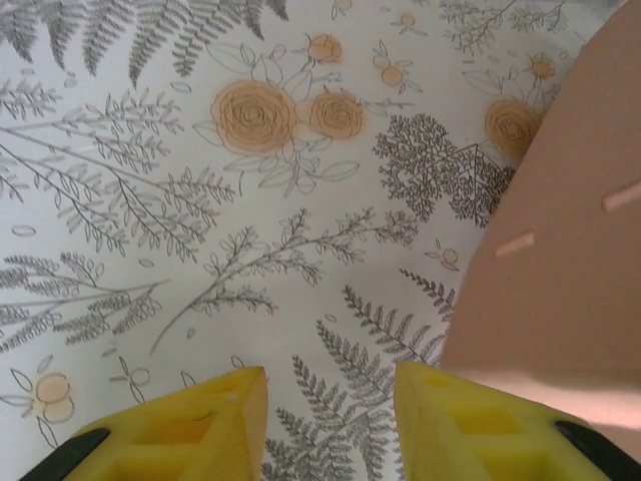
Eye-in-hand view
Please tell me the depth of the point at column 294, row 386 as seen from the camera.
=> 16.0cm.
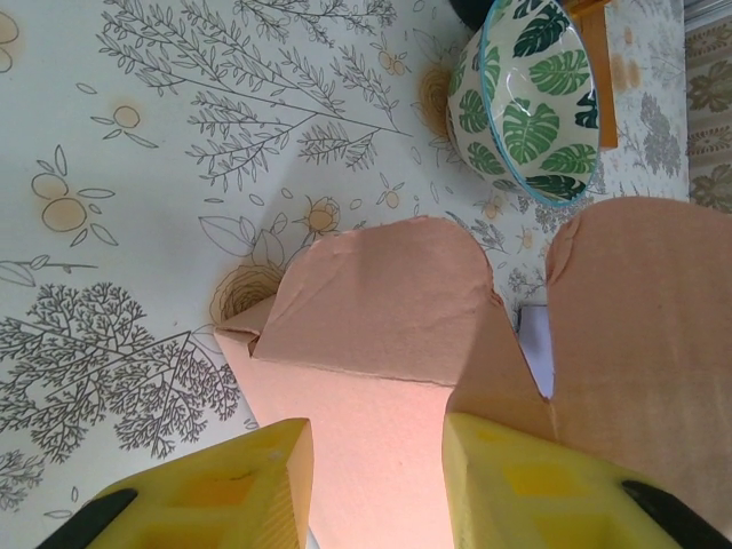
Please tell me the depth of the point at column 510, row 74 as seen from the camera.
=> 29.1cm.
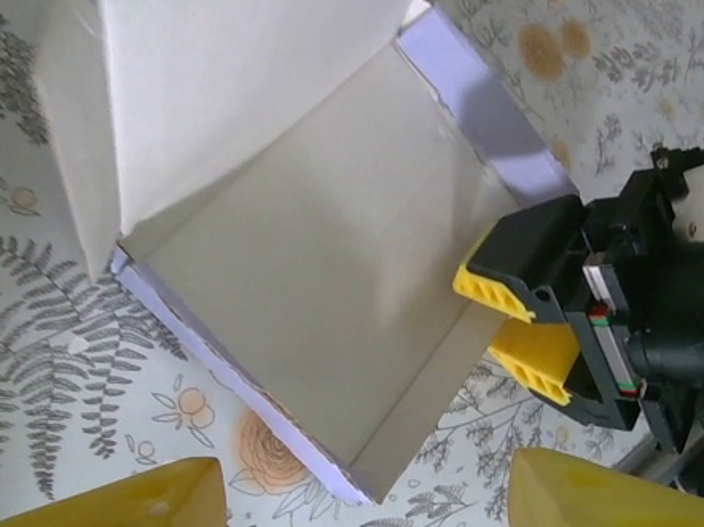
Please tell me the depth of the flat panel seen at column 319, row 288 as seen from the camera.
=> 28.3cm.
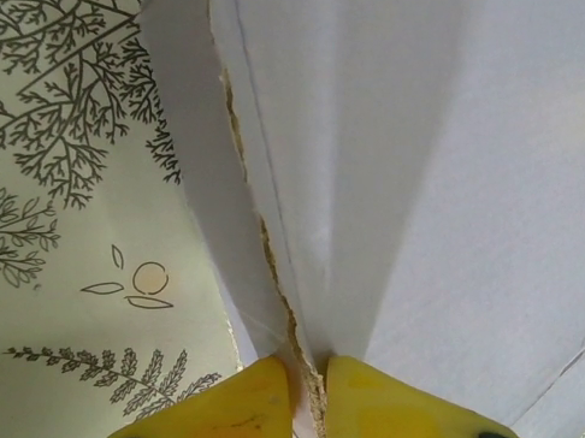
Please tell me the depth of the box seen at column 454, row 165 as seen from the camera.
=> 11.6cm.
